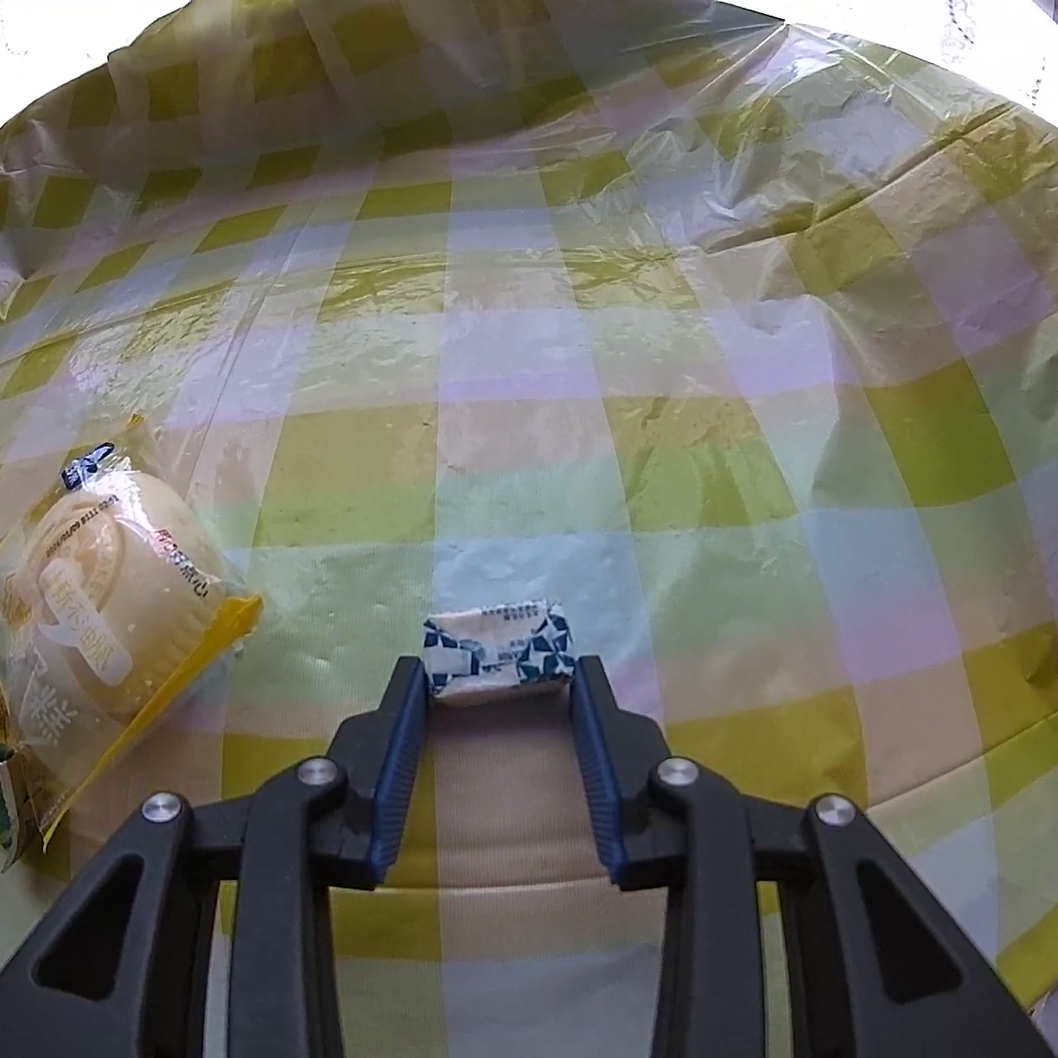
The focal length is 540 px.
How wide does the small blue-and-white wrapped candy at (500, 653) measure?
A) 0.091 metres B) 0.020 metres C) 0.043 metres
B
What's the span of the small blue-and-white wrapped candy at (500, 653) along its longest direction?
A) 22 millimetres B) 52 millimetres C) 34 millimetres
C
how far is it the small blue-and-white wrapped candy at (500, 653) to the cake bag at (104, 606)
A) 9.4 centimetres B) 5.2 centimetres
A
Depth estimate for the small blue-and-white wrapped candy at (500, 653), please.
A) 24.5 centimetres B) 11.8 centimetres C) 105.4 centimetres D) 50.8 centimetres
B
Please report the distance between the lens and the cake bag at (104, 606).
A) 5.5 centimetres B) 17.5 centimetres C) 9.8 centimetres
C
